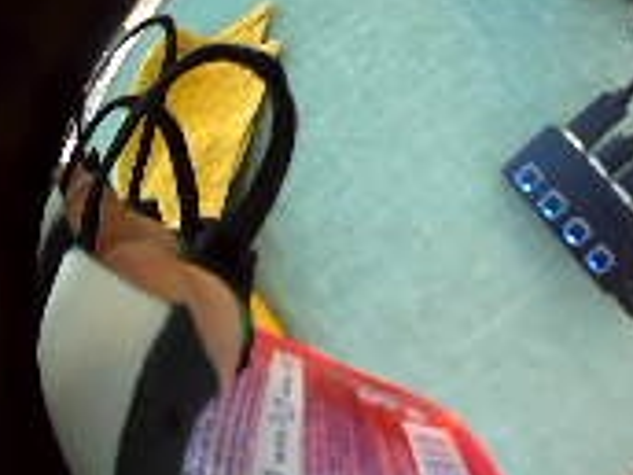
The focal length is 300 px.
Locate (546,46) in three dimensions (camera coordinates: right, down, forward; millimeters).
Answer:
(120, -135, 134)

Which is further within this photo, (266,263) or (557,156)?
(266,263)

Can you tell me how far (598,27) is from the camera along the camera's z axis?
0.118m

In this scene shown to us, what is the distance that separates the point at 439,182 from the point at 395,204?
27 millimetres

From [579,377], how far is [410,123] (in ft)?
0.623

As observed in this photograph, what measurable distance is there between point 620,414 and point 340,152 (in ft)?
0.846

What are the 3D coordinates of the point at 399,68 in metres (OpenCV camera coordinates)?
(0.037, -0.104, 0.171)

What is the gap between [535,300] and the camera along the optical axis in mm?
131

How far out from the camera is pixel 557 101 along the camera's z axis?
130 mm

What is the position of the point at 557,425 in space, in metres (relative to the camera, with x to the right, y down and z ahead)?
(0.137, 0.124, 0.121)

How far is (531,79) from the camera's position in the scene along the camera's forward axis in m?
0.137

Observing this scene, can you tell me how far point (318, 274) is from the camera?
7.19 inches

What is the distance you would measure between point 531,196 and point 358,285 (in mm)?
105

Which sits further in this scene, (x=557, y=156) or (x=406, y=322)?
(x=406, y=322)

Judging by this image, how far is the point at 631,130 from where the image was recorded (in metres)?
0.110

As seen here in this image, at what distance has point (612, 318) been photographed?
10.9 centimetres

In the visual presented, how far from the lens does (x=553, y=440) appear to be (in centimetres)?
12.2

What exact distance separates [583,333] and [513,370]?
0.165 ft

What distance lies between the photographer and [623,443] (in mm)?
96

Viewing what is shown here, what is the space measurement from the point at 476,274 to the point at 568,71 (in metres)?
0.146
